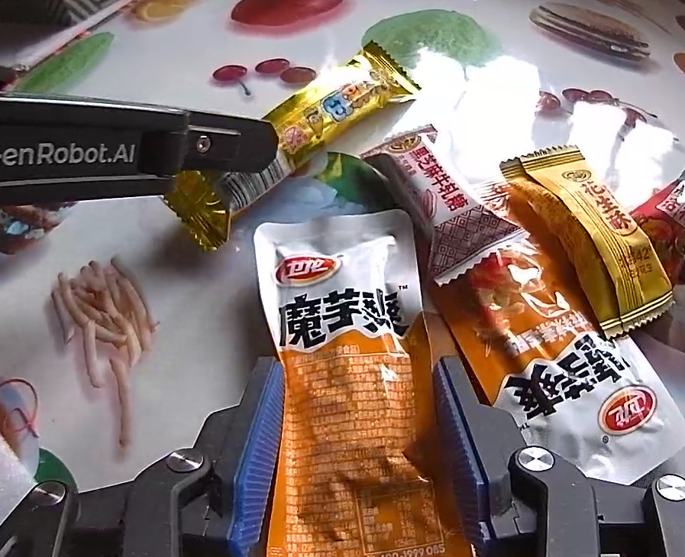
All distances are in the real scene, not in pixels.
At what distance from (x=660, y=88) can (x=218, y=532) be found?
311 mm

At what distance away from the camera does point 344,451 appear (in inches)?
4.53

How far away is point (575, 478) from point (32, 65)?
0.453m

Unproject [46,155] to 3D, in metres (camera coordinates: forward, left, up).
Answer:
(0.064, 0.048, 0.019)

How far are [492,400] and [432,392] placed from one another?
1.8 centimetres

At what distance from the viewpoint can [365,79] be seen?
0.624 ft

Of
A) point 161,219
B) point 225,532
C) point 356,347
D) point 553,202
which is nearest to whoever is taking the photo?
point 225,532

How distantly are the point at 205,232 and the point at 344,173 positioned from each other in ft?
0.206

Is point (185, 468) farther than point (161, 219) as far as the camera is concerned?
No

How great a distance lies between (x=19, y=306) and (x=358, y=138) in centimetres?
16.5

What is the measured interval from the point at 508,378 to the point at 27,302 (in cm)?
18.2

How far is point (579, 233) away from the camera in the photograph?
0.468 ft

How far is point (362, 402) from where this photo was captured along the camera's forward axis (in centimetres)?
12.2

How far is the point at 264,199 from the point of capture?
184 mm

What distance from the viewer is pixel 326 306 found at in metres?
0.141

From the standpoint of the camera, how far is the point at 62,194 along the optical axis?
0.070 metres

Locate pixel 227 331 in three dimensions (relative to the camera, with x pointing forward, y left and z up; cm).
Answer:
(15.1, 3.8, -1.8)

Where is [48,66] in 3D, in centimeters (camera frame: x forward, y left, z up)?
(28.7, 23.2, 16.0)

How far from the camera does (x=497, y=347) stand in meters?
0.133

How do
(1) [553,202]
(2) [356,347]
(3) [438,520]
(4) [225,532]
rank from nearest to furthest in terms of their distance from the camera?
(4) [225,532]
(3) [438,520]
(2) [356,347]
(1) [553,202]

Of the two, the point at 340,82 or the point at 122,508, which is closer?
the point at 122,508

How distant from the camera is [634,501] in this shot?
68 mm

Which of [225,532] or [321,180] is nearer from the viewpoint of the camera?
[225,532]
